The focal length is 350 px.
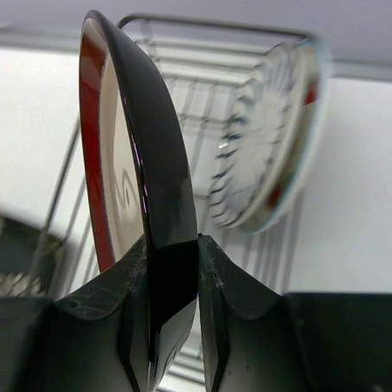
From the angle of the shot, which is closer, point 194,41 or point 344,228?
point 344,228

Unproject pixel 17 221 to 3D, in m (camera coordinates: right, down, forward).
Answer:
(-0.249, 0.035, 0.465)

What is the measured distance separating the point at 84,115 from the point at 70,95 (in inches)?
12.55

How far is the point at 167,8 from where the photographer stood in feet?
1.587

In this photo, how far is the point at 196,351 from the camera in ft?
1.363

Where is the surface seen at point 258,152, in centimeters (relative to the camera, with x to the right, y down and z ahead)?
(6.5, -4.6, 36.9)

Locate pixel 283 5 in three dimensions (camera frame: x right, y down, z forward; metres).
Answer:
(0.113, -0.247, 0.447)

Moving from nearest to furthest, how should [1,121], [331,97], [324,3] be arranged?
[324,3] → [331,97] → [1,121]

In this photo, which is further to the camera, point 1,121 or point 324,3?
point 1,121

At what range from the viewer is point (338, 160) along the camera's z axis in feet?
1.536

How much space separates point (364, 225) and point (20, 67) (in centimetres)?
58.0

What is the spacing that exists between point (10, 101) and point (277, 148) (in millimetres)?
468

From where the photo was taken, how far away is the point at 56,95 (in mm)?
537

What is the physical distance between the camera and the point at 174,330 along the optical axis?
4.81 inches

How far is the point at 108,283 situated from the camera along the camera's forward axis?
0.089 metres

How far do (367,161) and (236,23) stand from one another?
262 mm

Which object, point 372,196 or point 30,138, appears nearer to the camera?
point 372,196

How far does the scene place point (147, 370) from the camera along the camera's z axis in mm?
98

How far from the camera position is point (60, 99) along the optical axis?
0.534m

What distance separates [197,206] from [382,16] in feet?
1.094

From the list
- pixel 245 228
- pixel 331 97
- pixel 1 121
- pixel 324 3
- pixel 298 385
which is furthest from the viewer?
pixel 1 121

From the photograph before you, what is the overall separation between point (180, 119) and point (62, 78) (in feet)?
0.709

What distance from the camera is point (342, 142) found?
47.5 centimetres
